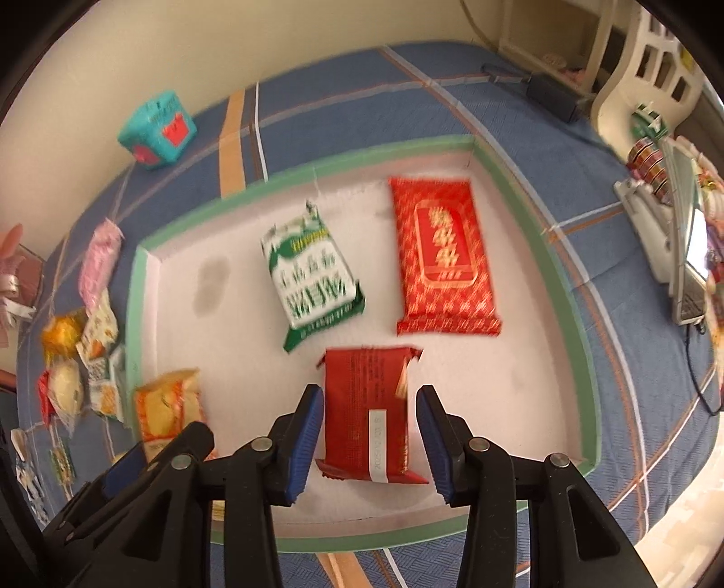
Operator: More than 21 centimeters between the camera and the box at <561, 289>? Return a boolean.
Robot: False
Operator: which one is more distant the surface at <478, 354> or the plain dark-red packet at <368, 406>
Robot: The surface at <478, 354>.
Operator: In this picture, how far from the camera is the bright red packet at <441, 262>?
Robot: Roughly 15.3 centimeters from the viewpoint.
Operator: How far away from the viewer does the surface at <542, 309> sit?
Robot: The surface at <542, 309> sits about 14.7 centimeters away.
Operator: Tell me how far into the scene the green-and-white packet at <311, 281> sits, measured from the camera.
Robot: Roughly 14.5 centimeters from the viewpoint.
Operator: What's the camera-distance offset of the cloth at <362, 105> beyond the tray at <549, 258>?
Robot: 8.5 centimeters more distance.
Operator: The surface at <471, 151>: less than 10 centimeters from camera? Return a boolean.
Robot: False
